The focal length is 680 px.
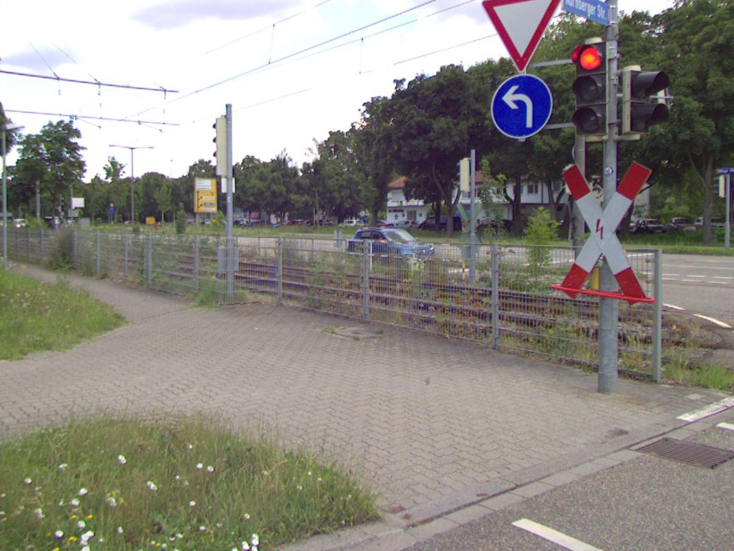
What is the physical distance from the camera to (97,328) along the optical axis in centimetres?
907

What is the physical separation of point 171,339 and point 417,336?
10.8 ft

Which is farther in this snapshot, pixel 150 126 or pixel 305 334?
pixel 150 126

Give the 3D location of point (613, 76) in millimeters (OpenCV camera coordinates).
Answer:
(15357, -12177, 45014)

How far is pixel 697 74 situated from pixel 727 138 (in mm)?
3727

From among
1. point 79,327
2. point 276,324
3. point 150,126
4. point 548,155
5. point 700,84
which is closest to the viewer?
point 79,327

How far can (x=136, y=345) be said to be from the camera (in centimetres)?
817

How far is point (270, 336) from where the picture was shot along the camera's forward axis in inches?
359

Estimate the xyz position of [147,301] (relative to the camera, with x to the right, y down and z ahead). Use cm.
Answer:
(-423, 50, 1274)

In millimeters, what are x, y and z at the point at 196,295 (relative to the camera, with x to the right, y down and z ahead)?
(-3431, 390, 13375)

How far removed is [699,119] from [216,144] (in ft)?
109

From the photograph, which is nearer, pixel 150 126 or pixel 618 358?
pixel 618 358

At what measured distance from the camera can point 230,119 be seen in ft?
41.0

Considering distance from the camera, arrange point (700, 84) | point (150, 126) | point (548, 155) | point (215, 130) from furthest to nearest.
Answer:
point (548, 155)
point (700, 84)
point (150, 126)
point (215, 130)

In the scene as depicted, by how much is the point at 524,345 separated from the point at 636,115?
127 ft

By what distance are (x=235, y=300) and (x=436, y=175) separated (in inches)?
1774

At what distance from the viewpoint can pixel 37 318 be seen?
896 cm

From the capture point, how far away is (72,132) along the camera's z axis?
239 feet

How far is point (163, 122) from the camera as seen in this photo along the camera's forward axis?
97.8 ft

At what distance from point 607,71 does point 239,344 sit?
43.1 m

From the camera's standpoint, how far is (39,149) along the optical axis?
69.9 metres

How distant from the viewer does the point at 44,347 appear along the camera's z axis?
307 inches

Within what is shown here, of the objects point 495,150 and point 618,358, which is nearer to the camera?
point 618,358
